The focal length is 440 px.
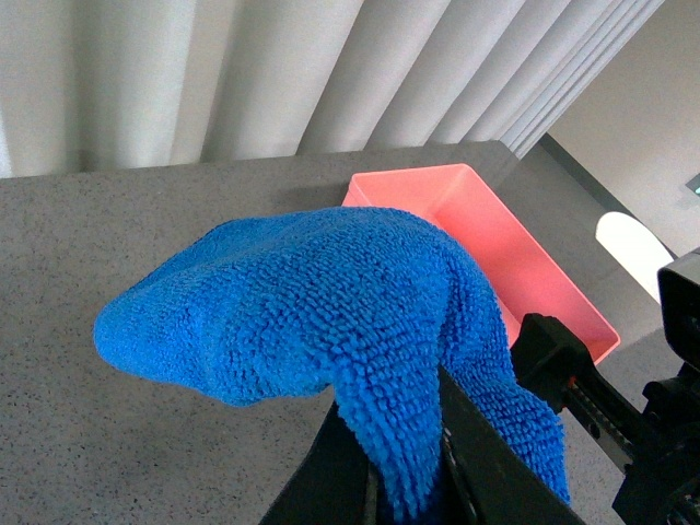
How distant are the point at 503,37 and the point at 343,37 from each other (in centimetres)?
38.3

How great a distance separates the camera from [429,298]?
92mm

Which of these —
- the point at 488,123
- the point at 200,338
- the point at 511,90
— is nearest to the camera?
the point at 200,338

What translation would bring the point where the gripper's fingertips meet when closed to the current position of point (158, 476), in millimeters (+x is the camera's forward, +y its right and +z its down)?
(234, -158, 139)

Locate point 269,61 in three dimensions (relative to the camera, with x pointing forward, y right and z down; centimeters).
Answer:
(53.6, -9.9, -25.6)

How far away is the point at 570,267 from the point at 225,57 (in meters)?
0.71

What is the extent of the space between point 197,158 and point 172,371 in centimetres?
53.4

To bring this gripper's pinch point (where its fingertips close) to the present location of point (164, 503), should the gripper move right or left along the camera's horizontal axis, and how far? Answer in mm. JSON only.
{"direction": "left", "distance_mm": 149}

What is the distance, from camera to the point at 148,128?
499 millimetres

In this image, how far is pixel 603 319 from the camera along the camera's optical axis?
55.8 cm

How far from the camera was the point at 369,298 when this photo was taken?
0.08m

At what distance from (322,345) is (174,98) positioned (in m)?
0.48

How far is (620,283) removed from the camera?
89.4cm

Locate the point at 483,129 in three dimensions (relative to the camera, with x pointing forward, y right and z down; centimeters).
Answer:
(102.9, 31.6, -32.9)

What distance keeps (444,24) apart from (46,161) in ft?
1.90

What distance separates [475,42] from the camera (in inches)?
27.31

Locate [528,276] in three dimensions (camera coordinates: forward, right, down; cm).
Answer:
(62.3, 25.6, 1.0)

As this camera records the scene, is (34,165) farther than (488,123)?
No

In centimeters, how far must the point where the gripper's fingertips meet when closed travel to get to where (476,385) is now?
2.5

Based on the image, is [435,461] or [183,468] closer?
[435,461]

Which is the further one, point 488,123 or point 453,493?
point 488,123

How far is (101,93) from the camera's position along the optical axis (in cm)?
47.5

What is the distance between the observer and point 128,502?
1.041 feet

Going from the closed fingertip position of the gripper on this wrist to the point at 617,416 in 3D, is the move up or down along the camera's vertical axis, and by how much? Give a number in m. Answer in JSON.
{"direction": "down", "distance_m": 0.049}

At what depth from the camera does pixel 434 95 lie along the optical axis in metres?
0.77

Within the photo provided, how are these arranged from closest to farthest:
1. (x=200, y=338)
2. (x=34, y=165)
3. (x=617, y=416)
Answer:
(x=200, y=338) < (x=617, y=416) < (x=34, y=165)
